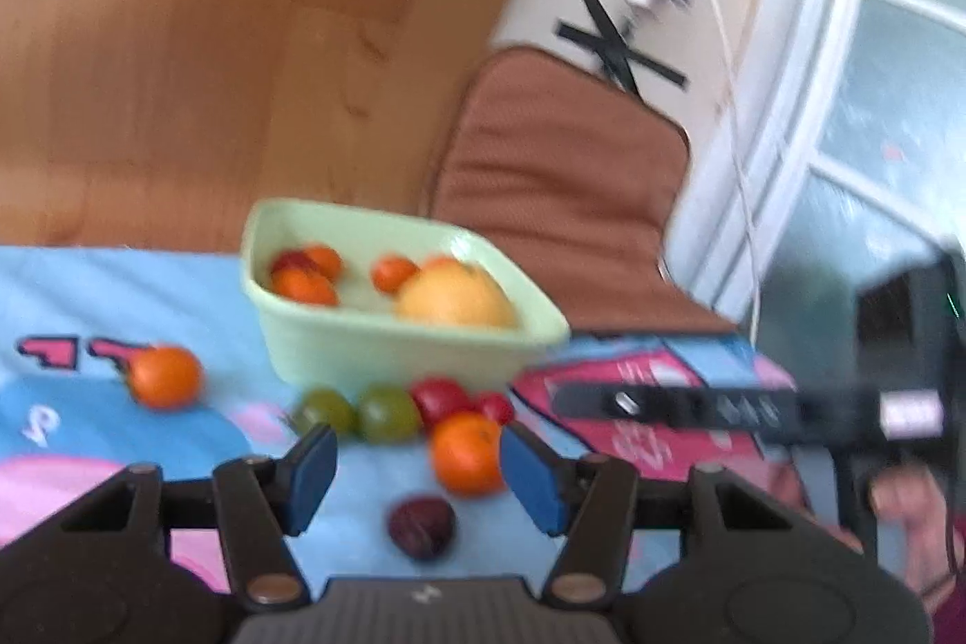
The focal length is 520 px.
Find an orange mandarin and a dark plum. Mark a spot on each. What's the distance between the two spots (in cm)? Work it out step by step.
Orange mandarin: pixel (466, 454), depth: about 21.2 cm
Dark plum: pixel (421, 528), depth: about 17.7 cm
Difference in the image plane: about 2.7 cm
Depth difference = 21.2 - 17.7 = 3.5 cm
Distance = sqrt(difference in the image plane^2 + depth difference^2) = sqrt(2.7^2 + 3.5^2) = 4.4 cm
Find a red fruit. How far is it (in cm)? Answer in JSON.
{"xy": [438, 398], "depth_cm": 24.5}
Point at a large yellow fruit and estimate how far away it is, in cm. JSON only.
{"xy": [456, 299], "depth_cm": 27.5}
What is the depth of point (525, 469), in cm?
12.3
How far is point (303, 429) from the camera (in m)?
0.215
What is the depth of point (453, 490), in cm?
21.7
